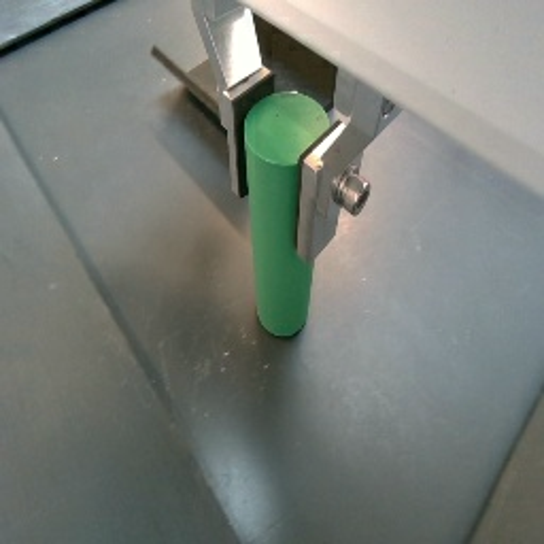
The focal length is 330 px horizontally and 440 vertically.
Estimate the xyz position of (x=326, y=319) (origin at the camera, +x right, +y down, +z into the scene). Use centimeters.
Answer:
(3.7, 2.2, 20.4)

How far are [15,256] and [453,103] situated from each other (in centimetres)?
21.8

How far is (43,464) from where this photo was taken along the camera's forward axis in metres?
0.127

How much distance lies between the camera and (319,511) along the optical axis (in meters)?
0.159

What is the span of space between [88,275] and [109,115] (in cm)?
13.5

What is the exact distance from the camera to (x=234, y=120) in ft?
0.443

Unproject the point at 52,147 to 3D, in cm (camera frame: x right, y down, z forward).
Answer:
(-18.5, -8.1, 28.5)

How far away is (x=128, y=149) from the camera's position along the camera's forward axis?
11.00 inches

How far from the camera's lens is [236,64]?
0.431 feet

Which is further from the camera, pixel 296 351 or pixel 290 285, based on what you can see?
pixel 296 351

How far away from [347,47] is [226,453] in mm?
152

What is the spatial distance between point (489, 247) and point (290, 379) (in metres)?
0.154

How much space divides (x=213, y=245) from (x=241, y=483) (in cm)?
11.7

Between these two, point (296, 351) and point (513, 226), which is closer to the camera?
point (296, 351)

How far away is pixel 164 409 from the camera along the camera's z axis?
0.172 meters

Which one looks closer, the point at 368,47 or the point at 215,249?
the point at 368,47

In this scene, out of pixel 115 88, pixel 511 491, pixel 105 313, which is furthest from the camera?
pixel 115 88

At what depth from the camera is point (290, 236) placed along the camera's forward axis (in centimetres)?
14.9

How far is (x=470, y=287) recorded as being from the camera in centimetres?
21.0

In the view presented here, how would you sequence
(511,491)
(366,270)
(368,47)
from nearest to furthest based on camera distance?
1. (368,47)
2. (511,491)
3. (366,270)

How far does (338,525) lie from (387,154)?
0.205 metres

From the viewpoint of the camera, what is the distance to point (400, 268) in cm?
21.8

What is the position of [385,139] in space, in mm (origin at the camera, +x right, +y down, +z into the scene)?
(99, -83, 273)
